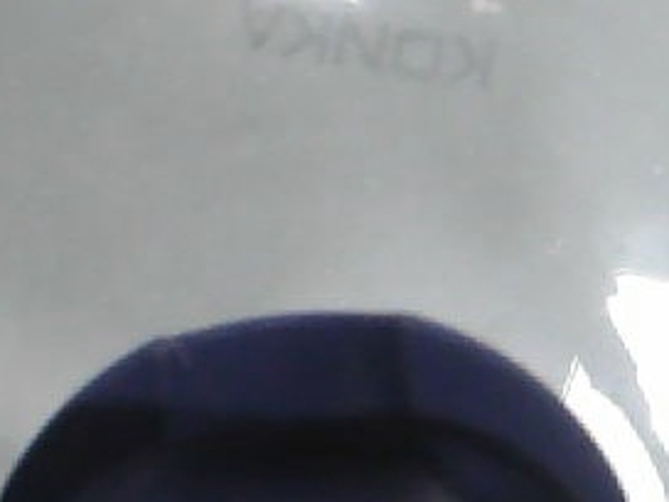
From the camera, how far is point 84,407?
Looks like 10.8cm.
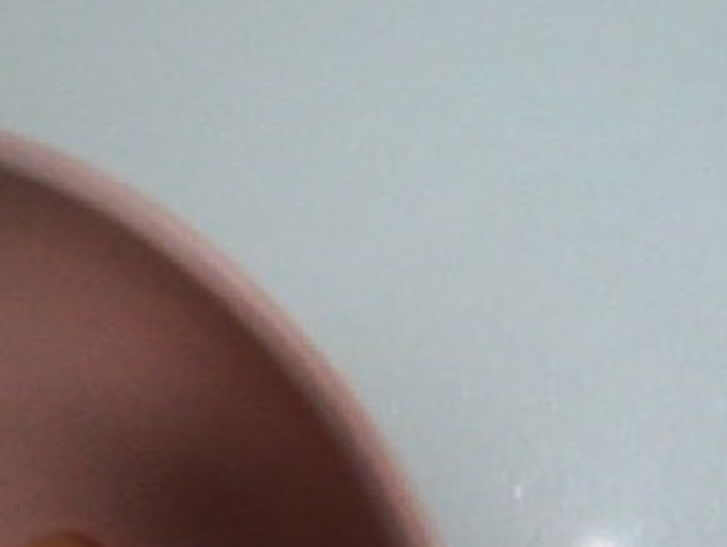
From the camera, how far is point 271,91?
Looks like 46.1cm.
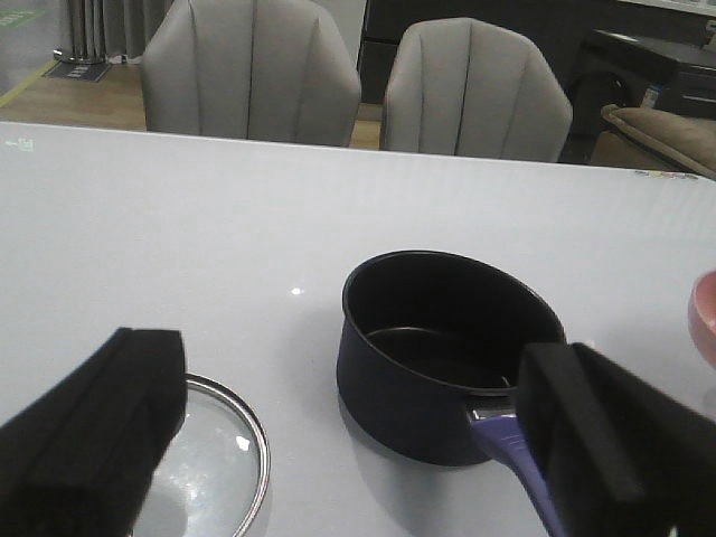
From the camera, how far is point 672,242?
Looks like 80.0cm.
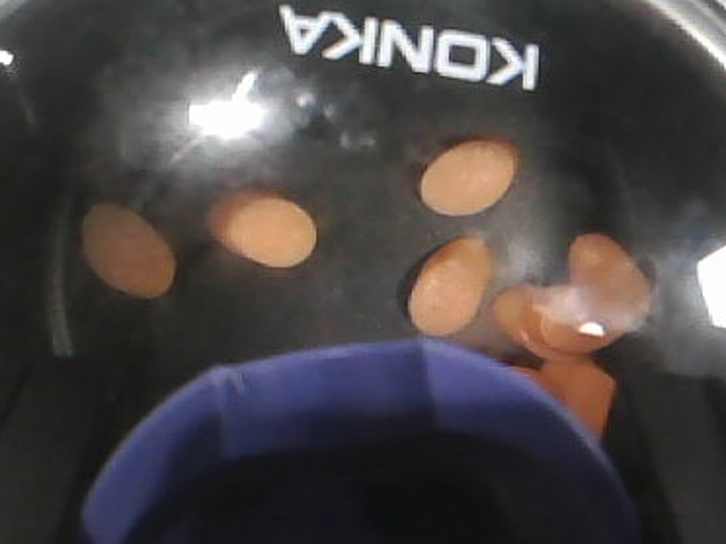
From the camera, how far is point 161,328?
Looks like 22.4cm.
